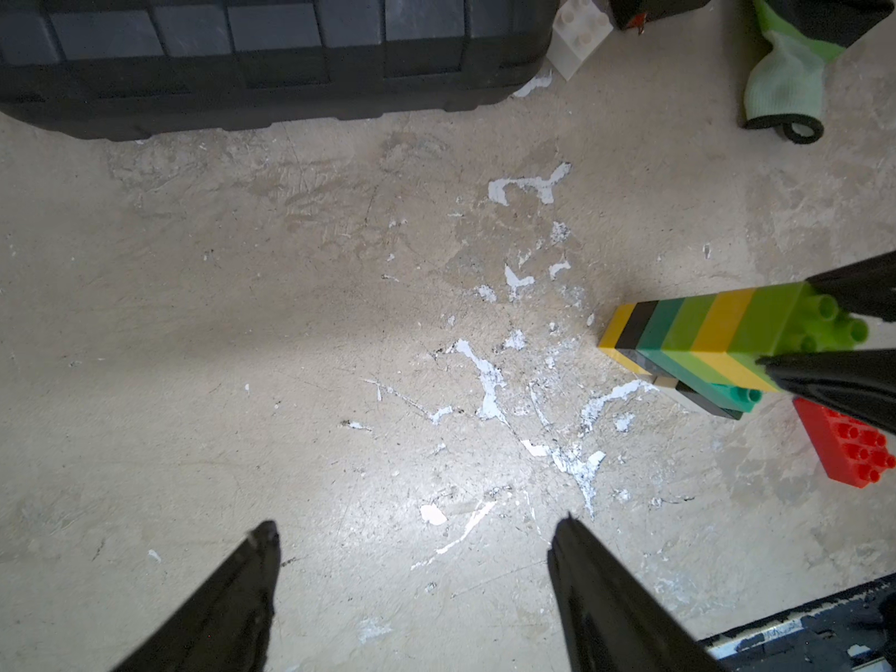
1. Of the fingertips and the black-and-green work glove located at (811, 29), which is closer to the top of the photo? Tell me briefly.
The black-and-green work glove located at (811, 29) is nearer the top of the photo than the fingertips.
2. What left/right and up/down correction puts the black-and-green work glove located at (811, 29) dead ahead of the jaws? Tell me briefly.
Approximately 26.1 centimeters to the right and 14.3 centimeters up.
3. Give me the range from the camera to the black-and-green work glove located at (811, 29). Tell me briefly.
Roughly 25.3 centimeters from the viewpoint.
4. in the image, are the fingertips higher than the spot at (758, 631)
Yes.
